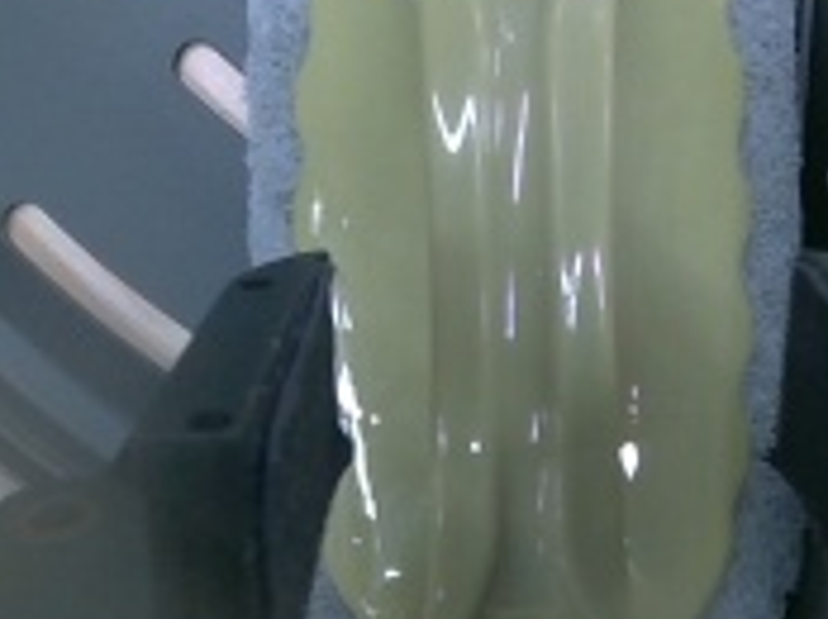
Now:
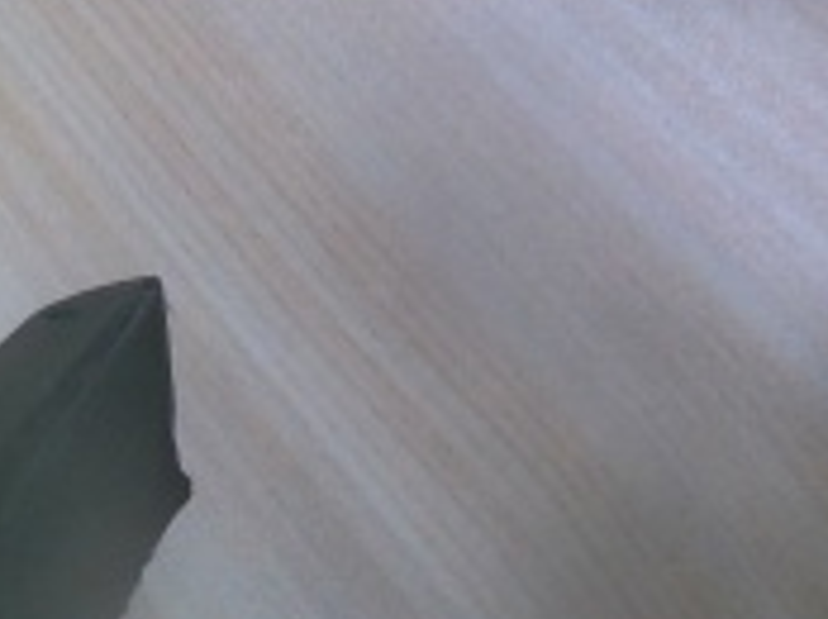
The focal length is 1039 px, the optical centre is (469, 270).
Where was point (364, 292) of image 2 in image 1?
out of view
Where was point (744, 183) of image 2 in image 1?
out of view
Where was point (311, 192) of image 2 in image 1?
out of view
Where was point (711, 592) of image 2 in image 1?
out of view
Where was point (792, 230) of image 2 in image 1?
out of view
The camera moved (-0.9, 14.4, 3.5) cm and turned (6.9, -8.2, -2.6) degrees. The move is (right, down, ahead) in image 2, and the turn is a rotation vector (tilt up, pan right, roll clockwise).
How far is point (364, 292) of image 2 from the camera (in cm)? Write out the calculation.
Match in image 1: out of view, so can't triangulate
Depth by eye ≈ 13.5 cm
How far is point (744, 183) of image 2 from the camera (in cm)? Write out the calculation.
Match in image 1: out of view, so can't triangulate
Depth by eye ≈ 12.7 cm
